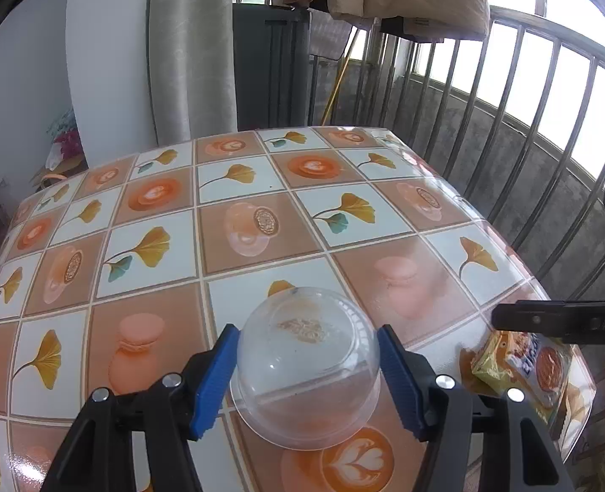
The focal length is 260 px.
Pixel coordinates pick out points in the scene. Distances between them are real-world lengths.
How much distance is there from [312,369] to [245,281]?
10.2 cm

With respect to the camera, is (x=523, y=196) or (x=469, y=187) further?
(x=469, y=187)

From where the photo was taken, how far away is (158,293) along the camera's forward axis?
0.17m

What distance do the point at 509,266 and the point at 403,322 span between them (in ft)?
0.57

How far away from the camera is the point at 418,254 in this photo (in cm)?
21.8

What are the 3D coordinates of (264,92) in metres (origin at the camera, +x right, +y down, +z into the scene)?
(-0.129, -0.527, 0.773)

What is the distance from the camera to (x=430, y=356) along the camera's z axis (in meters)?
0.15

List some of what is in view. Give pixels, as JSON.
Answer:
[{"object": "clear plastic bowl", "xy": [304, 383]}, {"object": "barred balcony railing", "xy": [506, 96]}]

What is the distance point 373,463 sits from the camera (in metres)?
0.10

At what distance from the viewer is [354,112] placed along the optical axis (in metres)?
1.50

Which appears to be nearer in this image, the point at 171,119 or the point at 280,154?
the point at 280,154

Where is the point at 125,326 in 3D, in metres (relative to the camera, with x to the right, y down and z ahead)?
(-0.124, 0.054, 0.143)

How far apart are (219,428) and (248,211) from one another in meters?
0.19

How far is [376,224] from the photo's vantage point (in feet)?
0.79

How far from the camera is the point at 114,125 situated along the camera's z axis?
1.954ft

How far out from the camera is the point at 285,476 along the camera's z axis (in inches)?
3.61

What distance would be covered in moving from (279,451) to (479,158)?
1.11 metres

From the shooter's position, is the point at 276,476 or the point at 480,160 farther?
the point at 480,160
